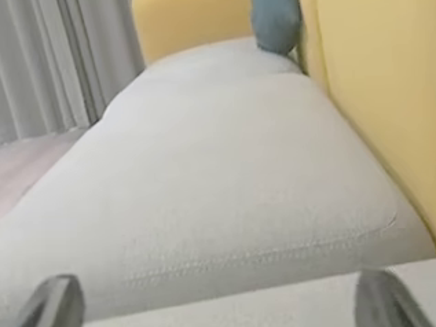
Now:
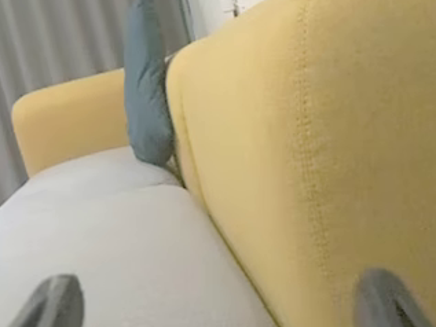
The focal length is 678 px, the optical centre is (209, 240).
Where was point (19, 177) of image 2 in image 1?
[137, 66]
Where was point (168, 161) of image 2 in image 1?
[291, 50]
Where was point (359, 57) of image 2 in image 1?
out of view
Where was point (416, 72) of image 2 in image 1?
out of view
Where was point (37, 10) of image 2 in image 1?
out of view
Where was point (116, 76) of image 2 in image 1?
out of view
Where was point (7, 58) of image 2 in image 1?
out of view
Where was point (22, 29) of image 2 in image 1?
out of view
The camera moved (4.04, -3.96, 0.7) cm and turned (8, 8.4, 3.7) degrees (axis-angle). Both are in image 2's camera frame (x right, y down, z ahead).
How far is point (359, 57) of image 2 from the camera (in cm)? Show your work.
Match in image 1: out of view, so can't triangulate
Estimated depth: about 55.4 cm
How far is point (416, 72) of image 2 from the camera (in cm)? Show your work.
Match in image 1: out of view, so can't triangulate
Estimated depth: about 55.5 cm
